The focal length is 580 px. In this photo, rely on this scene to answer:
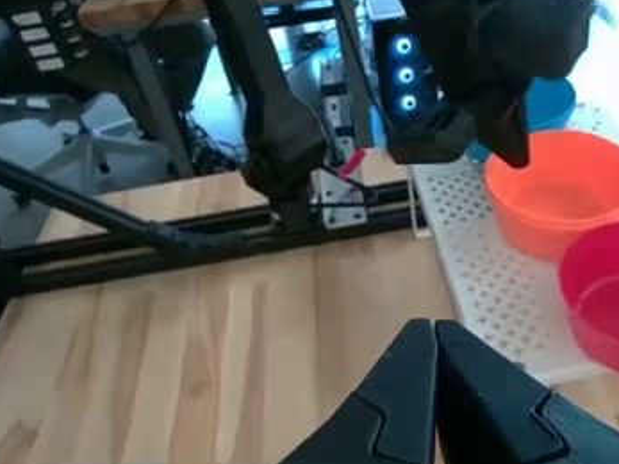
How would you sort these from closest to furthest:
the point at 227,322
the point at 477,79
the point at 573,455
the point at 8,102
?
the point at 573,455 < the point at 477,79 < the point at 227,322 < the point at 8,102

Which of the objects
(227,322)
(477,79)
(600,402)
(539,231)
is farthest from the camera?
(227,322)

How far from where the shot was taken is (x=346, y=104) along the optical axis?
85.28 inches

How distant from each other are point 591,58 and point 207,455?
9.076 feet

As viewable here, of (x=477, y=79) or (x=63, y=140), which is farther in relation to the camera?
(x=63, y=140)

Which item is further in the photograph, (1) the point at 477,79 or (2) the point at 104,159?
(2) the point at 104,159

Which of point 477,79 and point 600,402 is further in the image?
point 600,402

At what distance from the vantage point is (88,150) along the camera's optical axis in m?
2.494

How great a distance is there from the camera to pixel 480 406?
0.235 feet

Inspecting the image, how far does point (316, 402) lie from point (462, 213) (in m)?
0.222

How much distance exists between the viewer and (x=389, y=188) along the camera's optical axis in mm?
742

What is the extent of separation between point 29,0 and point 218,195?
3.723ft

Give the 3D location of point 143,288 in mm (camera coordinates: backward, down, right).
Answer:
(-718, 67, -193)

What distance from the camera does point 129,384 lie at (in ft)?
2.002

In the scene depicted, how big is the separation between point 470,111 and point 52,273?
569mm

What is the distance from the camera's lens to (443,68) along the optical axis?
0.384 m

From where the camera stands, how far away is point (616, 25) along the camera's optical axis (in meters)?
2.867

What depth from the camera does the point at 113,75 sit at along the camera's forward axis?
1835mm

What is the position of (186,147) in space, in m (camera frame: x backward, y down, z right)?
(-1.864, -0.259, -0.369)

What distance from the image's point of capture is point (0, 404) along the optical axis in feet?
2.053

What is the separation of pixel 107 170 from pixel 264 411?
2180mm

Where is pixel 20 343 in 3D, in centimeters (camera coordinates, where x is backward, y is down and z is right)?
(-68.9, 12.5, -31.8)

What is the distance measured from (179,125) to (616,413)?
5.195ft
